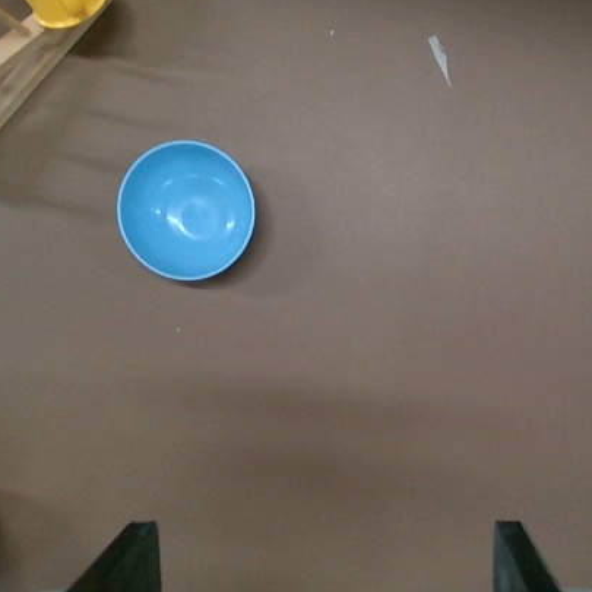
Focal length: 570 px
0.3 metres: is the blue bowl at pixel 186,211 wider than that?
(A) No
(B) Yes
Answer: A
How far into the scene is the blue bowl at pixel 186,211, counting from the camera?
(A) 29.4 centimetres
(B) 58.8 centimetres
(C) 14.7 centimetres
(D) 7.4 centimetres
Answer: B
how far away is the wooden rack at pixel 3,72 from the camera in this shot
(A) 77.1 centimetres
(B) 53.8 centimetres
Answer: B
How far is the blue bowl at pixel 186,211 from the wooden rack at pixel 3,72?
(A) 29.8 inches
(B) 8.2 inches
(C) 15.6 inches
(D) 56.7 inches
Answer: B
